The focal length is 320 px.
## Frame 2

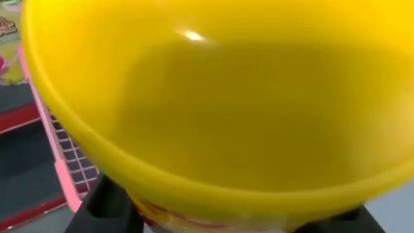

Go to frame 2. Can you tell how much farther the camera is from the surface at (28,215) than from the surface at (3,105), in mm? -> 269 mm
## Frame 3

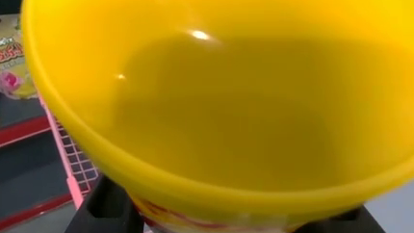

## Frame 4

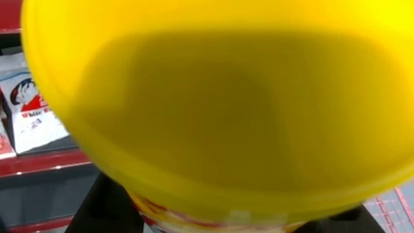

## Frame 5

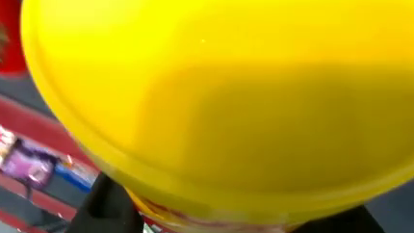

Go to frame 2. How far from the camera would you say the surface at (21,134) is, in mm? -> 1010 mm
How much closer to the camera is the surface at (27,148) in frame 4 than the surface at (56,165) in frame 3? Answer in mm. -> 423 mm
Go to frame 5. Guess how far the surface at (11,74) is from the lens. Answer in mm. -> 352 mm
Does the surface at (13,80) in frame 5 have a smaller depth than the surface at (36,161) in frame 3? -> Yes
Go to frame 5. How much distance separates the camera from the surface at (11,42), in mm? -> 321 mm
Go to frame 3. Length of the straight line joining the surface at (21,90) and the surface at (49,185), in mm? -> 436 mm
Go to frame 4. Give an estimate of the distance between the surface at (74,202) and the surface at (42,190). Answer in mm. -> 109 mm
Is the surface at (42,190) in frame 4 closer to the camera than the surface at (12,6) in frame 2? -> No
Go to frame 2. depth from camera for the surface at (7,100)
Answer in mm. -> 660 mm
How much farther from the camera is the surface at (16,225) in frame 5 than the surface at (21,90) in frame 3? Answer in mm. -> 279 mm
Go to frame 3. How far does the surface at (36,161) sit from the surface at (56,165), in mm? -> 74 mm
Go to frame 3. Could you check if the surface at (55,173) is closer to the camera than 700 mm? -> No
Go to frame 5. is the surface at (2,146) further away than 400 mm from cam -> Yes
